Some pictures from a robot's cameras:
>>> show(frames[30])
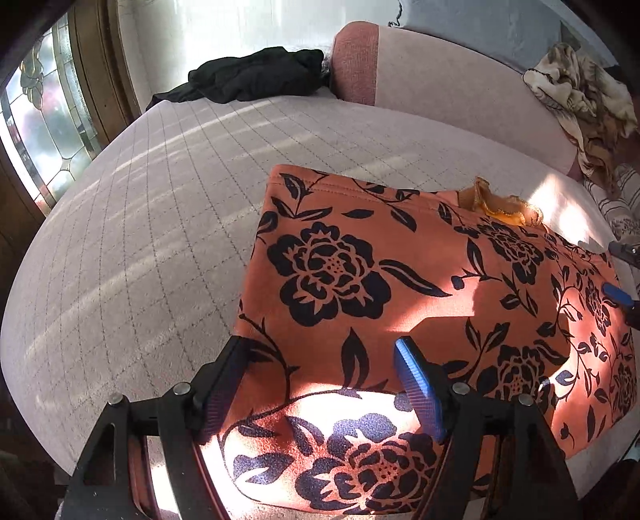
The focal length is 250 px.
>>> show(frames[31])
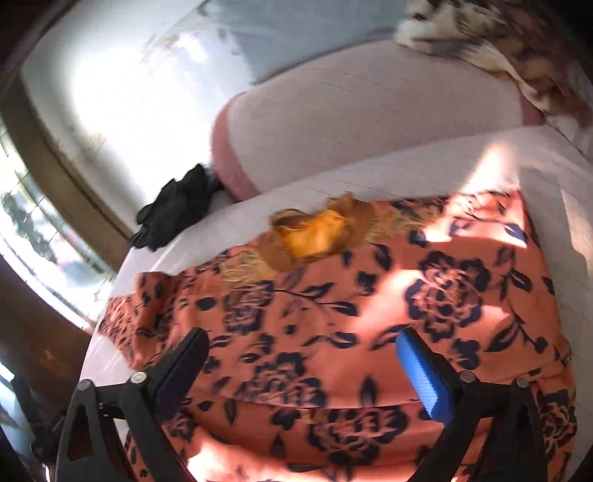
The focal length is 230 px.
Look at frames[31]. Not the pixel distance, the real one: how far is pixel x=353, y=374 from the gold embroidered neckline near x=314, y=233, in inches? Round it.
6
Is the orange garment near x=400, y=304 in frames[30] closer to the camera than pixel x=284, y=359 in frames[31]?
Yes
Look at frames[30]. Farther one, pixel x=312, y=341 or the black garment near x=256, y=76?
black garment near x=256, y=76
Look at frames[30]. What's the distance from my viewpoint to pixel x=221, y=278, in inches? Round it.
7
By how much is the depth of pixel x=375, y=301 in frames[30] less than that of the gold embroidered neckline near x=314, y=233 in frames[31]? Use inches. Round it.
4
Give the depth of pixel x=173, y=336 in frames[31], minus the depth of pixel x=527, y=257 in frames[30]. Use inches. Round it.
3
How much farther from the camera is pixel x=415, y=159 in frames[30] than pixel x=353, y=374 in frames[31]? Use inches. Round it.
6
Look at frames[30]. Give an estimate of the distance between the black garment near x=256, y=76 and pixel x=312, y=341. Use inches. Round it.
19
